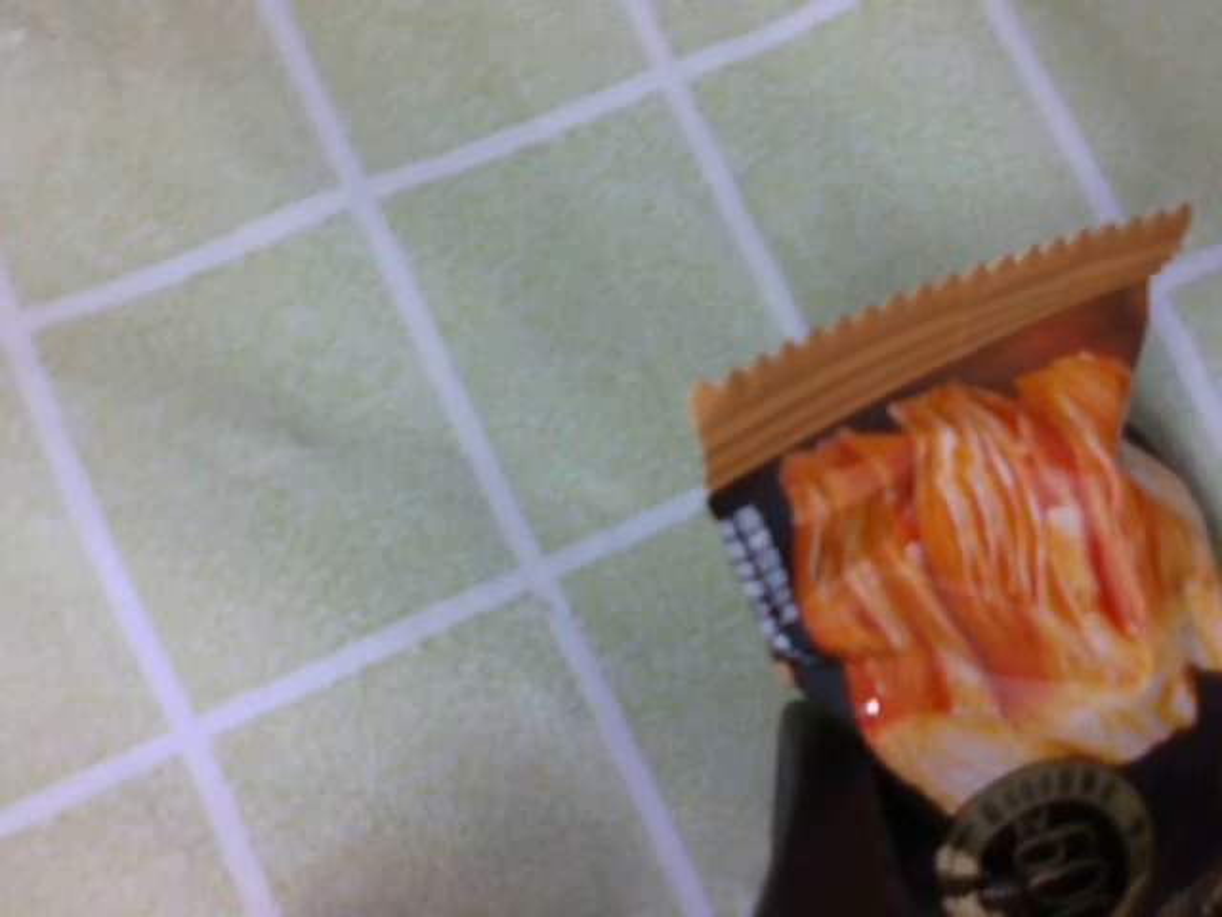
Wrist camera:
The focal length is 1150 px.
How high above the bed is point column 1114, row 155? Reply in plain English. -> It's 0.0 cm up.
